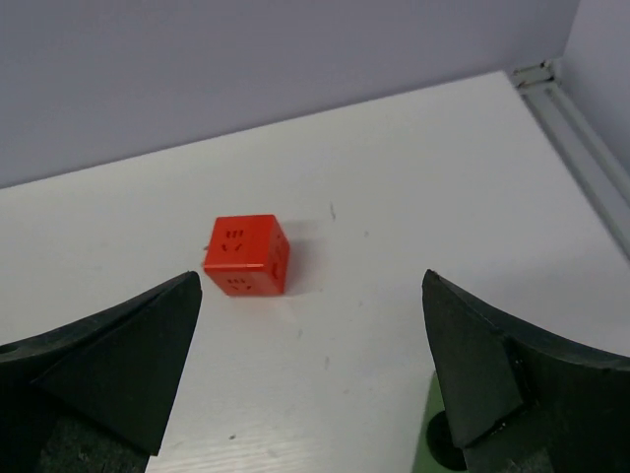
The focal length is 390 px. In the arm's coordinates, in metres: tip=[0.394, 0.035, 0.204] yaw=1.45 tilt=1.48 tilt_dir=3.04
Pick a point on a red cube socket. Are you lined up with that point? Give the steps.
Red cube socket: pixel (246, 261)
Going straight down, the gripper lands at: (370, 394)
Offset right in the image ~ -0.094 m
Offset up in the image ~ 0.099 m
Image right, in the arm's axes = (cos(yaw), sin(yaw)) = (cos(1.45), sin(1.45)) = (0.121, 0.993)
Image up, in the arm's axes = (-sin(yaw), cos(yaw)) = (-0.993, 0.121)
Move = offset right * image right + offset up * image up = -0.094 * (0.121, 0.993) + 0.099 * (-0.993, 0.121) = (-0.110, -0.081) m
Goal = tip + move = (0.394, 0.035) + (-0.110, -0.081) = (0.284, -0.046) m
Distance to move = sqrt((-0.110)**2 + (-0.081)**2) = 0.137 m
Lined up (within 0.02 m)? 0.137 >= 0.02, so no
